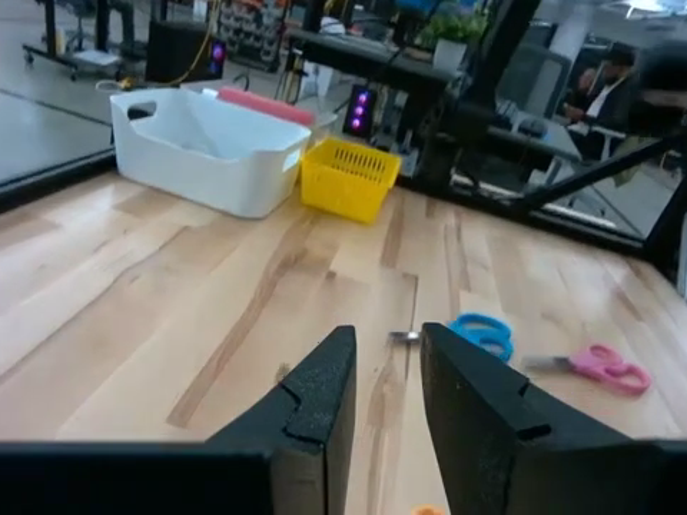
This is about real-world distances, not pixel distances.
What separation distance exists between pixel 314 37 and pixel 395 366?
1.038m

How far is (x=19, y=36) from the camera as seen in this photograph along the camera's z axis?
4.456 metres

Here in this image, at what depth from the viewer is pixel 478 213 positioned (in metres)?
0.715

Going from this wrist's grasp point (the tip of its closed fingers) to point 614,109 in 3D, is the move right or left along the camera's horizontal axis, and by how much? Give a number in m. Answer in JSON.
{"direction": "right", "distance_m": 0.176}

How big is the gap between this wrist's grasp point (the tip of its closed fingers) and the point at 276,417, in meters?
0.050

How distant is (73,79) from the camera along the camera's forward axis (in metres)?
3.794

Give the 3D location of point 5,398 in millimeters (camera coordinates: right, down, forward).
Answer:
(-181, 75, 246)

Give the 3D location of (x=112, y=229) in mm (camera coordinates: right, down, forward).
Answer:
(-208, -25, 416)

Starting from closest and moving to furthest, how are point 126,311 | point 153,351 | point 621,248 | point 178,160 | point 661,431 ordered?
1. point 153,351
2. point 126,311
3. point 661,431
4. point 178,160
5. point 621,248

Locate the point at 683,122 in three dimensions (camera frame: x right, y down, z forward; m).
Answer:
(0.219, -0.087, 0.294)

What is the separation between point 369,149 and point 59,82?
3.935 meters

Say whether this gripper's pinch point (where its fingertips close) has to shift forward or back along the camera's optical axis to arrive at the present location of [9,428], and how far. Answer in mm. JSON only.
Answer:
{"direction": "forward", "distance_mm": 123}

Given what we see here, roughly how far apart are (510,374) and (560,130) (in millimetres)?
1356

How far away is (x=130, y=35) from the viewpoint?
12.496 feet

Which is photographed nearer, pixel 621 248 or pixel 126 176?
pixel 126 176

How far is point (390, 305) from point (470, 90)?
14.83 inches

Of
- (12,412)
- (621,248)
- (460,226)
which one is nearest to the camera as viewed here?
(12,412)

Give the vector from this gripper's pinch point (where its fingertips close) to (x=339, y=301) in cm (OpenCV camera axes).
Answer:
(-1.4, 1.8, 29.6)

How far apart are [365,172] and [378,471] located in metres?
0.470

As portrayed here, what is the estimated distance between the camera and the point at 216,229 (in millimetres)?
464

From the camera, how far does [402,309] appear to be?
0.418 m

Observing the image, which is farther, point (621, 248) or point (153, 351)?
point (621, 248)

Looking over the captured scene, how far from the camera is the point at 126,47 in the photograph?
3690mm

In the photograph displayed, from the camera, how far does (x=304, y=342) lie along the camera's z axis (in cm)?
34.5

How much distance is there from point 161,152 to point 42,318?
23.6 cm

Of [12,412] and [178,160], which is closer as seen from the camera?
[12,412]

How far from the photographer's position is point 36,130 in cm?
269.9
